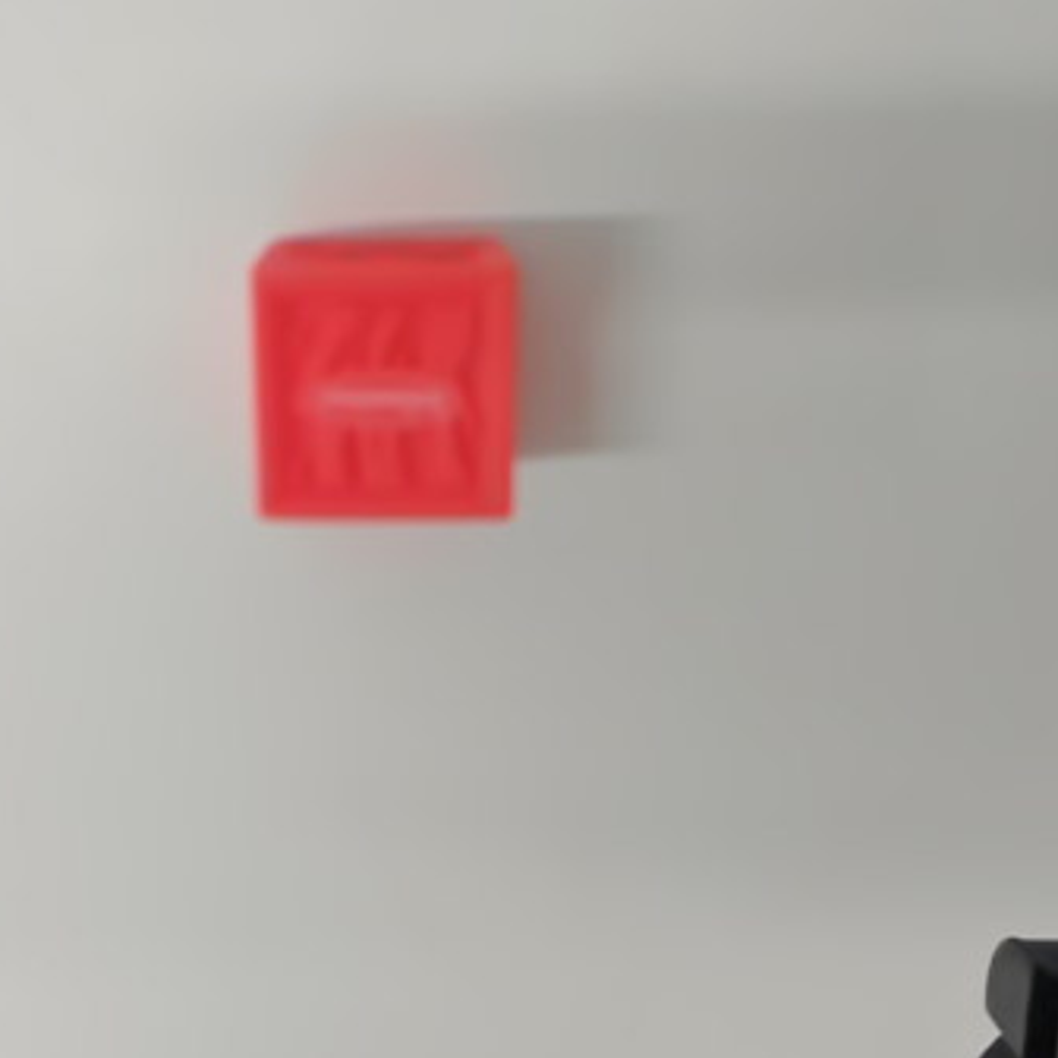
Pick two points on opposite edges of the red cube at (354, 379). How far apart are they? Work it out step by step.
Real size ≈ 5.2 cm
Opposite edges: (259, 379), (514, 379)
Apparent size = 514 - 259 = 255 px
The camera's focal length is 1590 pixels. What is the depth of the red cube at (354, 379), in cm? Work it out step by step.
Distance from the camera = focal length · real size / apparent size = 1590 · 5.2 / 255 = 32.4 cm
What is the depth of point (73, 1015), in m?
0.425
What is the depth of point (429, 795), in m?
0.406
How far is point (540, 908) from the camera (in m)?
0.415
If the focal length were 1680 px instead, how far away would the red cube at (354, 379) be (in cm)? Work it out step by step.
Distance from the camera = focal length · real size / apparent size = 1680 · 5.2 / 255 = 34.3 cm
